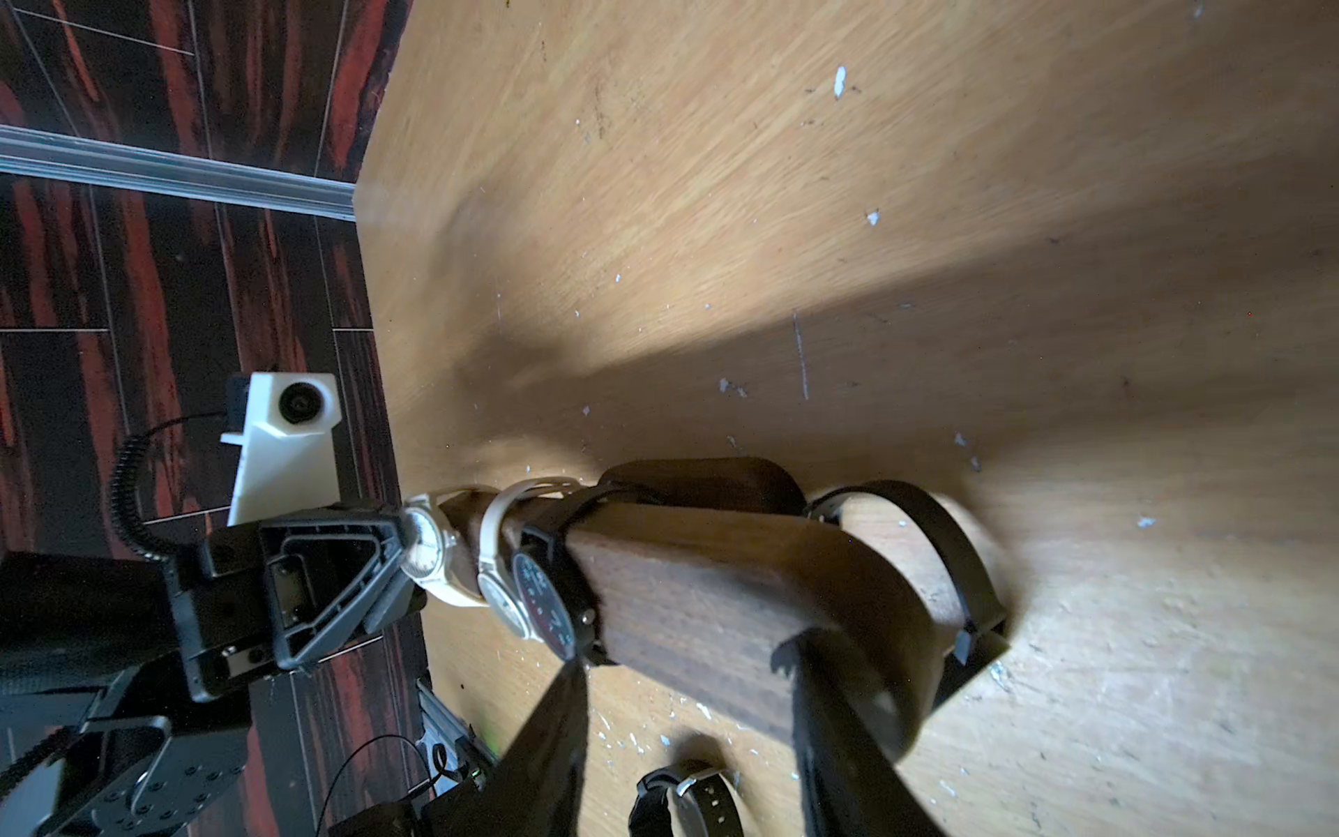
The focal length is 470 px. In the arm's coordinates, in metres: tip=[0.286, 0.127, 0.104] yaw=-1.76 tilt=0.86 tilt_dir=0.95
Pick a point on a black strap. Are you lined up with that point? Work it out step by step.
Black strap: at (949, 551)
Spot straight below the gripper: (725, 652)
Error right in the picture ≈ 0.025 m
Error up in the picture ≈ 0.012 m
Picture right, in the arm's axes = (cos(yaw), sin(yaw)) = (cos(-1.76), sin(-1.76)) = (-0.188, -0.982)
Picture up, in the arm's axes = (-sin(yaw), cos(yaw)) = (0.982, -0.188)
Move = error right × picture right + error up × picture up = 0.025 × (-0.188, -0.982) + 0.012 × (0.982, -0.188) = (0.007, -0.027) m
New position = tip + move = (0.286, 0.127) + (0.007, -0.027) = (0.293, 0.100) m
Length of the move = √(0.007² + (-0.027)²) = 0.028 m
Lined up (within 0.02 m)? 0.028 ≥ 0.02, so no
